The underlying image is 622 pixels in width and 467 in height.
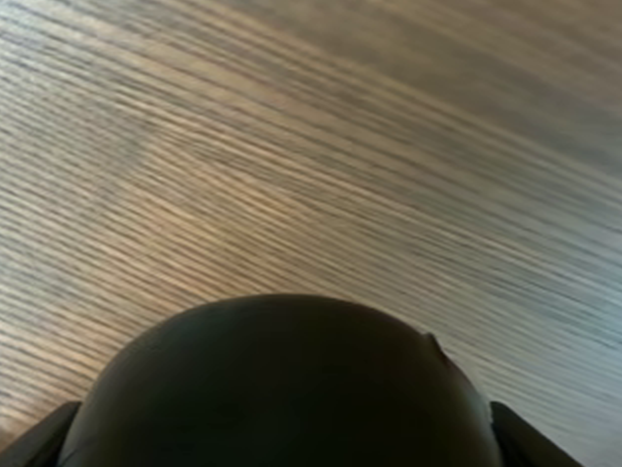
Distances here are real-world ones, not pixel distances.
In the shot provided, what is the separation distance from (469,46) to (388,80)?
0.021 m

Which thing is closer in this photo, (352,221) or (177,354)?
(177,354)

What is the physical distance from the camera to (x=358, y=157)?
0.527 feet

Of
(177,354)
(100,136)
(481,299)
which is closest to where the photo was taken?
(177,354)

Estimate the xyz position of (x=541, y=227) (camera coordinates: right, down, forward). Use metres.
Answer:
(0.061, -0.002, 0.173)

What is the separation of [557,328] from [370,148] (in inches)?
2.97

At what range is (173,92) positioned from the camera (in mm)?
150

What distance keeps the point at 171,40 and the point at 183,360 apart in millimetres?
96

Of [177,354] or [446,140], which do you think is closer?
[177,354]

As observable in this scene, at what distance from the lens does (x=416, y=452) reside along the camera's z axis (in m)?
0.069

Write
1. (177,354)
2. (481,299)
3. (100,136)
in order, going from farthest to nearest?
(481,299) → (100,136) → (177,354)

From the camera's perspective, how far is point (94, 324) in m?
0.166

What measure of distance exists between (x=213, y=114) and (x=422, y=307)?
7.5 cm

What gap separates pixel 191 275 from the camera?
165 mm

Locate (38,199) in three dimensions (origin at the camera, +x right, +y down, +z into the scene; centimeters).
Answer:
(-6.6, -0.8, 15.4)

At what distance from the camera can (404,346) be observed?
3.15 inches

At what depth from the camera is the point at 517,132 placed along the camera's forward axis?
0.164m

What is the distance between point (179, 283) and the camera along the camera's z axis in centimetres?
16.5

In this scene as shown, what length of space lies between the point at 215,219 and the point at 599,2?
10.8 centimetres

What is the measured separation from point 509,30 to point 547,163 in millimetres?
36

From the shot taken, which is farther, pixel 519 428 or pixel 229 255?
pixel 229 255

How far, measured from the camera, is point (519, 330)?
182 mm

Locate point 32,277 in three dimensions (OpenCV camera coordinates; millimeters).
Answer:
(-70, 11, 160)
